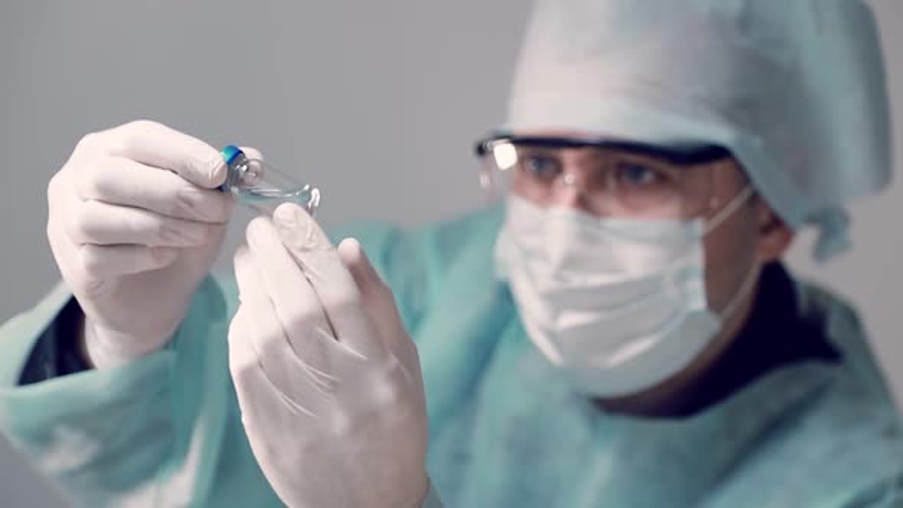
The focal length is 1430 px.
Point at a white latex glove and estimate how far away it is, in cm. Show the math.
Pixel: (136, 231)
Edge pixels: (115, 363), (152, 124)
Size in pixels = √((152 - 115)² + (363 - 124)²) = 242 px
Actual size ≈ 10.6 cm
Depth = focal length × actual size / size in pixels = 1430 × 10.6 / 242 = 62.6 cm
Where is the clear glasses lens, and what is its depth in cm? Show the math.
Pixel: (600, 181)
Edge pixels: (484, 166), (710, 193)
Size in pixels = √((710 - 484)² + (193 - 166)²) = 228 px
Actual size ≈ 13.2 cm
Depth = focal length × actual size / size in pixels = 1430 × 13.2 / 228 = 82.8 cm
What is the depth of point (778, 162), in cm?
83.5
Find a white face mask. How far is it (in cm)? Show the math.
Pixel: (612, 293)
Edge pixels: (496, 256), (720, 326)
Size in pixels = √((720 - 496)² + (326 - 256)²) = 235 px
Actual size ≈ 13.5 cm
Depth = focal length × actual size / size in pixels = 1430 × 13.5 / 235 = 82.1 cm
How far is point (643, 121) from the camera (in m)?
0.81
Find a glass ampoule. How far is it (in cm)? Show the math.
Pixel: (264, 184)
Edge pixels: (222, 156), (317, 207)
Size in pixels = √((317 - 222)² + (207 - 156)²) = 108 px
Actual size ≈ 4.7 cm
Depth = focal length × actual size / size in pixels = 1430 × 4.7 / 108 = 62.2 cm
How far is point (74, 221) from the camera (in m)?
0.62
